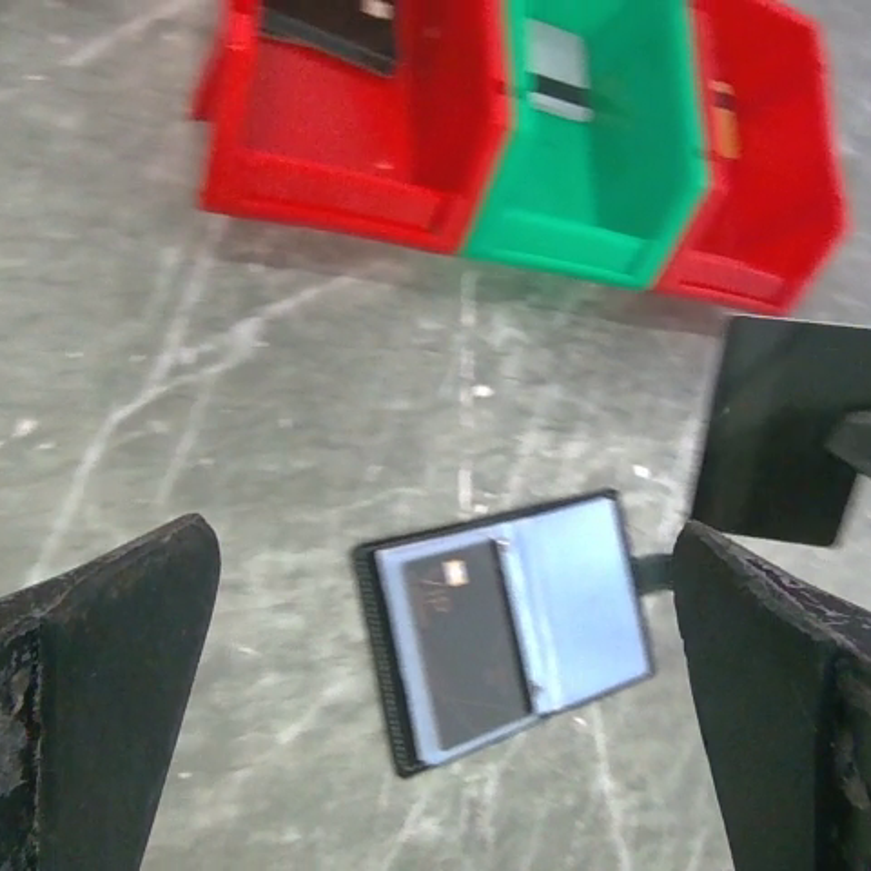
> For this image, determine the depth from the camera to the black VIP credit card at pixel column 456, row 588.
36.4 cm
